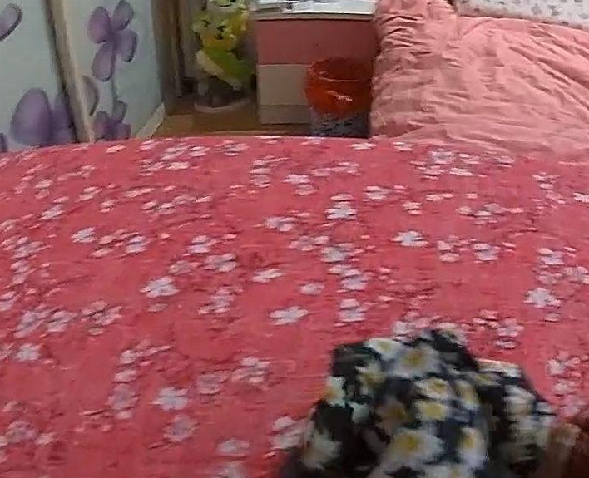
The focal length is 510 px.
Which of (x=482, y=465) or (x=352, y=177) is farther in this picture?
(x=352, y=177)

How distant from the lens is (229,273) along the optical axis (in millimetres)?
198

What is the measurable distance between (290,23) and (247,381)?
67.15 inches

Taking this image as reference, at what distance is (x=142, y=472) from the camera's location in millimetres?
133

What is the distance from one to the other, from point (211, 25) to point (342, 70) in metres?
0.56

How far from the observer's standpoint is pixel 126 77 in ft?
5.57

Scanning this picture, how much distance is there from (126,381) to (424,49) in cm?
121.7

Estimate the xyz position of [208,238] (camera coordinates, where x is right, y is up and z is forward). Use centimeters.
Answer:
(-3.7, 0.1, 21.6)

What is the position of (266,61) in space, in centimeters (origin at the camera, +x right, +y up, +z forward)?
(-11.8, 64.1, 176.6)

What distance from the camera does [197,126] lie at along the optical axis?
195.7cm

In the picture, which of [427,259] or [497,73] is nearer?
[427,259]

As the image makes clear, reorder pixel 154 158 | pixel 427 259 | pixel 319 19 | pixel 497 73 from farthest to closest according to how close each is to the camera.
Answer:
pixel 319 19
pixel 497 73
pixel 154 158
pixel 427 259

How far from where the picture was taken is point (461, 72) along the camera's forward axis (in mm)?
1074

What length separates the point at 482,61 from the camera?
114.9 centimetres

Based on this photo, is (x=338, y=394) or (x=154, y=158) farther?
(x=154, y=158)

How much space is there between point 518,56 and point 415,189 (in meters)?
1.21

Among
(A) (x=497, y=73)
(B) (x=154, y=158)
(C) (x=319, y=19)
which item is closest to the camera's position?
(B) (x=154, y=158)

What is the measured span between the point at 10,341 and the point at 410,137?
32.50 inches

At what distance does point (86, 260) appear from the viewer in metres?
0.21

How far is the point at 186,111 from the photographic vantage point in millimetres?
2077

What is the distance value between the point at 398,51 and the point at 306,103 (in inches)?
24.69

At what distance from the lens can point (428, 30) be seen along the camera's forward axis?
4.263 ft

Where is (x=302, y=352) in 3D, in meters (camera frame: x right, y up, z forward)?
(0.002, -0.037, 0.165)
